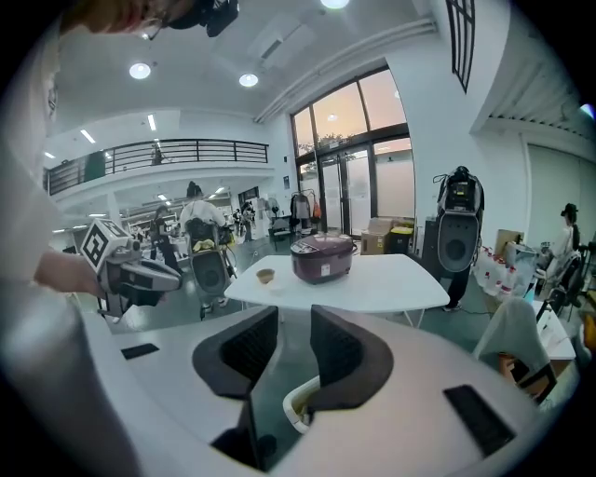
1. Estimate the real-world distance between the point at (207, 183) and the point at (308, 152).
about 11.3 feet
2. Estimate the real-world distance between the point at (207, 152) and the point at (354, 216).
about 15.1 feet
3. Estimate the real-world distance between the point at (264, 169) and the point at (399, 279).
about 16.4 feet
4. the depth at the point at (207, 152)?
about 11.5 feet
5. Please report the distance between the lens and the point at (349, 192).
about 10.9 feet
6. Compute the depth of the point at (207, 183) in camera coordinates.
about 13.7 feet
